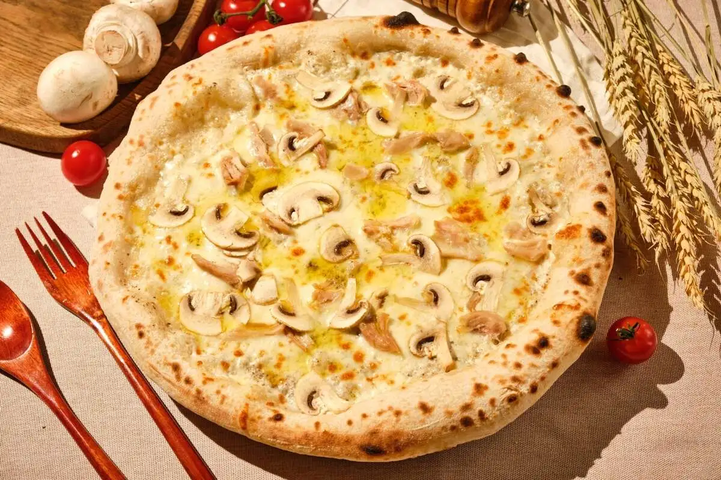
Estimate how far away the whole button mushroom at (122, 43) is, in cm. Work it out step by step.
Edges: (94, 13), (154, 67)
Actual size ≈ 5.2 cm
Size in pixels = √((154 − 94)² + (67 − 13)²) = 81 px
Focal length ≈ 1220 px
Distance from the camera = focal length × actual size ÷ size in pixels = 1220 × 5.2 ÷ 81 = 78.3 cm
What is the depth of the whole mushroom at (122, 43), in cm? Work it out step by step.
Edges: (94, 13), (154, 67)
Actual size ≈ 5.3 cm
Size in pixels = √((154 − 94)² + (67 − 13)²) = 81 px
Distance from the camera = focal length × actual size ÷ size in pixels = 1220 × 5.3 ÷ 81 = 79.8 cm
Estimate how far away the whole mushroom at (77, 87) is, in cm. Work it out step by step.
Edges: (36, 88), (118, 87)
Actual size ≈ 5.2 cm
Size in pixels = √((118 − 36)² + (88 − 87)²) = 82 px
Distance from the camera = focal length × actual size ÷ size in pixels = 1220 × 5.2 ÷ 82 = 77.4 cm
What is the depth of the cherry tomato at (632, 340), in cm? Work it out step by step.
Edges: (606, 340), (657, 340)
Actual size ≈ 3.0 cm
Size in pixels = 657 − 606 = 51 px
Distance from the camera = focal length × actual size ÷ size in pixels = 1220 × 3.0 ÷ 51 = 71.8 cm
